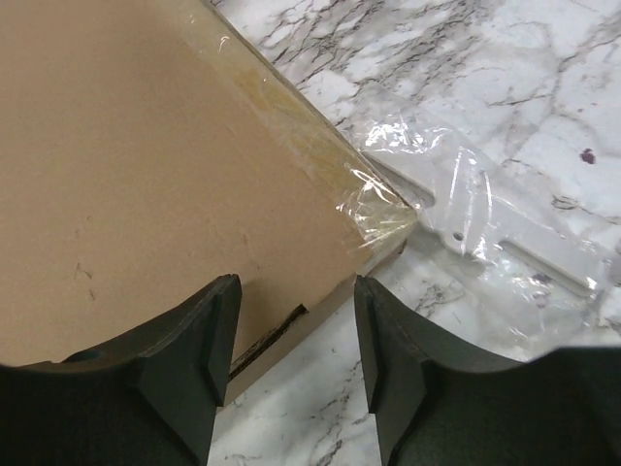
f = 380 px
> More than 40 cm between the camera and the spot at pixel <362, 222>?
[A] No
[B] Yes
[A] No
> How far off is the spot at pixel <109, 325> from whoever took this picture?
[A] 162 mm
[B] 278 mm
[A] 162 mm
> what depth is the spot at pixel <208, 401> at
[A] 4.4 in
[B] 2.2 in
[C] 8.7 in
[A] 4.4 in
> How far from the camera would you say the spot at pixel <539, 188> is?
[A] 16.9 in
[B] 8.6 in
[B] 8.6 in
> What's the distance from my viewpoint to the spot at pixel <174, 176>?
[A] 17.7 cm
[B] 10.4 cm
[A] 17.7 cm
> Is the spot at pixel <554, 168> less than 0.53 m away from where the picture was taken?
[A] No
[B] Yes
[B] Yes
